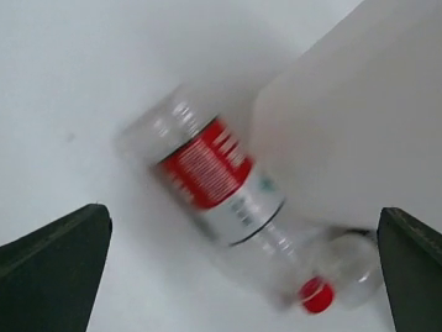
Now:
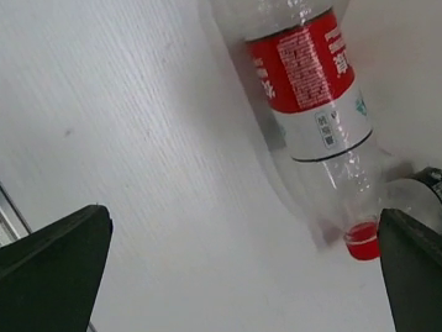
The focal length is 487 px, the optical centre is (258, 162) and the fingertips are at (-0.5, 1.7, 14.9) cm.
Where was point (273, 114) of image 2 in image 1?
[197, 214]
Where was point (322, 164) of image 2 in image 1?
[253, 242]
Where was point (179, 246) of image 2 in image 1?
out of view
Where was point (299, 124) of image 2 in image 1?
[219, 215]
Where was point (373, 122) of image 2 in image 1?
[283, 194]
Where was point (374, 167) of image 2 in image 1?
[301, 237]
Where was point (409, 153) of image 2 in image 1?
[326, 213]
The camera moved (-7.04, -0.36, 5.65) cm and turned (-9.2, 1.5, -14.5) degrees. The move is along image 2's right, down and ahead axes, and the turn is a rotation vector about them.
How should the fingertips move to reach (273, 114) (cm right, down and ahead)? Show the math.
Same point in image 1: (197, 214)
Lens distortion: small
With the camera's turn undone = (197, 214) rotated by (9.2, -1.5, 14.5) degrees = (183, 118)
Parallax in x = 183 - 273 = -90 px
Pixels from centre = 183 - 258 = -75 px
Depth = (focal length * move right - pixels from centre * move ahead) / parallax = (487 * (-7.04) - (-75) * 5.65) / (-90) = (-3428.48 - (-423.75)) / (-90) = -3004.73 / (-90) = 33.4 cm
Right of the camera = (x - centre x) * depth / focal length = (273 - 258) * 33.4 / 487 = 1.0 cm
Down from the camera = (y - centre y) * depth / focal length = (114 - 162) * 33.4 / 487 = -3.3 cm
From the fingertips = (right, down, depth) - fingertips = (1.0, -3.3, 33.4) - (-0.5, 1.7, 14.9) = (1.5, -5.0, 18.5) cm
Would the fingertips close on that exact spot? no
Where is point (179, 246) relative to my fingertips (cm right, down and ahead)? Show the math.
Same point in image 1: out of view, so can't triangulate
Depth by eye ~ 33.6 cm
Right of the camera = (x - centre x) * depth / focal length = (179 - 258) * 33.6 / 487 = -5.5 cm
Down from the camera = (y - centre y) * depth / focal length = (246 - 162) * 33.6 / 487 = 5.8 cm
From the fingertips = (right, down, depth) - fingertips = (-5.5, 5.8, 33.6) - (-0.5, 1.7, 14.9) = (-5.0, 4.1, 18.7) cm
Would the fingertips close on that exact spot? no
